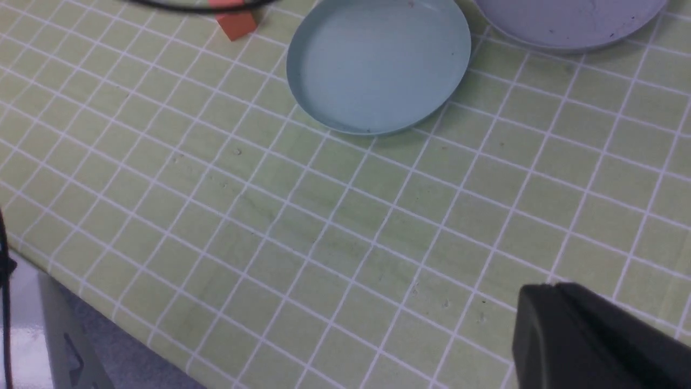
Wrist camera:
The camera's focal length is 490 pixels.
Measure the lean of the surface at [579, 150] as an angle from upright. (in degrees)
Roughly 90 degrees.
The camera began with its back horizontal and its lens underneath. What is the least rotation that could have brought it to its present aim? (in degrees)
Roughly 26 degrees.
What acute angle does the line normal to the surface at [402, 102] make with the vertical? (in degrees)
Roughly 2 degrees.
